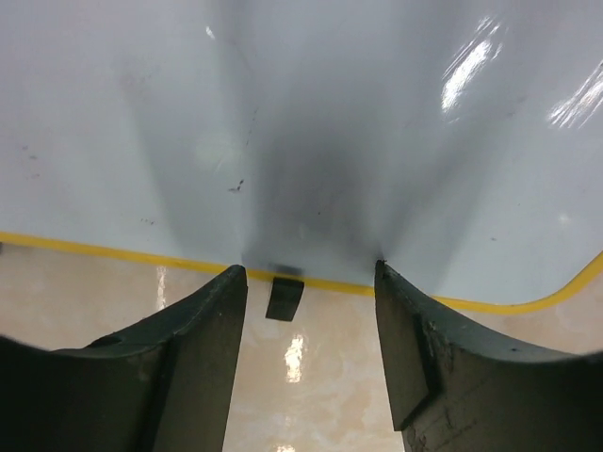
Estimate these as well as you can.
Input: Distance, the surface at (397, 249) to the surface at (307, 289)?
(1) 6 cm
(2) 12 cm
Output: (1) 6 cm
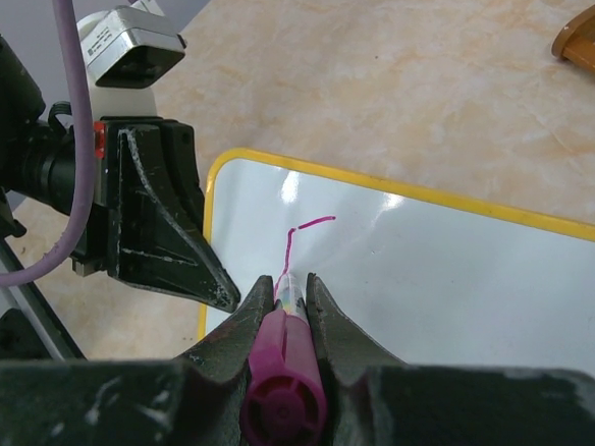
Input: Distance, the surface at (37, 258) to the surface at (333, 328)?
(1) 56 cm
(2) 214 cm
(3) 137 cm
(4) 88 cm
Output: (1) 56 cm
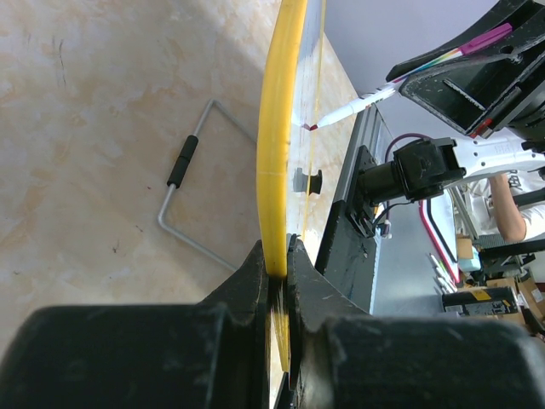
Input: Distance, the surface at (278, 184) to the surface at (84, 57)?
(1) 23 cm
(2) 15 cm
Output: (1) 23 cm
